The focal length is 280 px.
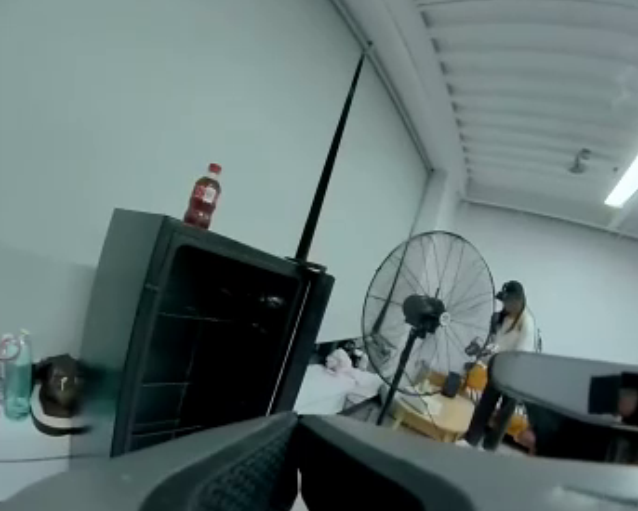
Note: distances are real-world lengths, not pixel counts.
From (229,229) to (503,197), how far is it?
369.9 cm

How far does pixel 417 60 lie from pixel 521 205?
2476 millimetres

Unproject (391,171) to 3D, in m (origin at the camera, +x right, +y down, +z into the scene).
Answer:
(0.609, -0.701, 2.313)

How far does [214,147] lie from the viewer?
3.337ft

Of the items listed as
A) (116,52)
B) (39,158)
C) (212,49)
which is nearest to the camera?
(39,158)

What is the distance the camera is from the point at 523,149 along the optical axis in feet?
8.500

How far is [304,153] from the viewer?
1.434 metres

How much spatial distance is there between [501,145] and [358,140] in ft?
6.459

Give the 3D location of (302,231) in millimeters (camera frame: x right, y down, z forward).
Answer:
(-90, -133, 1534)

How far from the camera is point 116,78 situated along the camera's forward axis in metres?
0.675

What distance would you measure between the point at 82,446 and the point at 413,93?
280.3 cm

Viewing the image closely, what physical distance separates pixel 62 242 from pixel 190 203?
0.470m

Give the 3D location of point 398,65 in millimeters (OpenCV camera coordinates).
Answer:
(606, -1398, 1870)

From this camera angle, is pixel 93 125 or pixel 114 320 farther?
pixel 93 125

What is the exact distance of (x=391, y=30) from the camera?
159.7 centimetres

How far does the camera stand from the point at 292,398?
0.655 meters

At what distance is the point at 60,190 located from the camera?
61.6 cm

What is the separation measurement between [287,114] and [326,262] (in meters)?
0.887

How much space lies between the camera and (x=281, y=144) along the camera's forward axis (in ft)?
4.249

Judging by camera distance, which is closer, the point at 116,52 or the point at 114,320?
the point at 114,320

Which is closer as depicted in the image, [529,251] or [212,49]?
[212,49]

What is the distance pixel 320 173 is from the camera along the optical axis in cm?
157.2

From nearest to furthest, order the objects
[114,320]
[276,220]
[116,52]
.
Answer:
1. [114,320]
2. [116,52]
3. [276,220]
